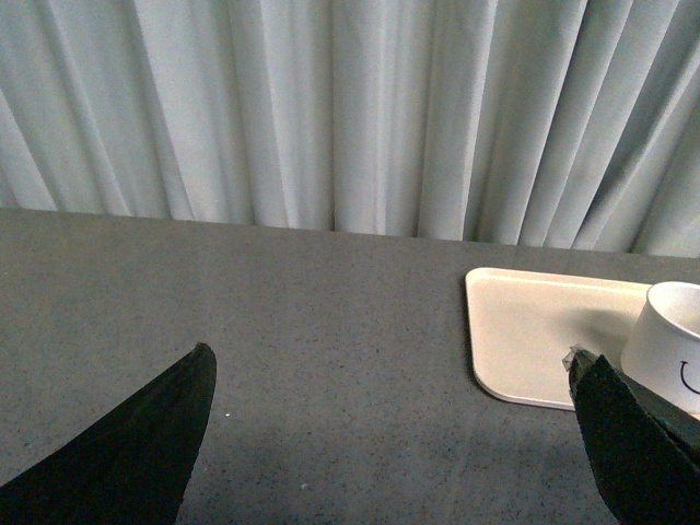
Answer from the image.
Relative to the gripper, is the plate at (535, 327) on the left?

No

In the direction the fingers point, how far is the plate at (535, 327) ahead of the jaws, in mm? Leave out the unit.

312

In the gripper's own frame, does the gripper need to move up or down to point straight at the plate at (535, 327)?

down

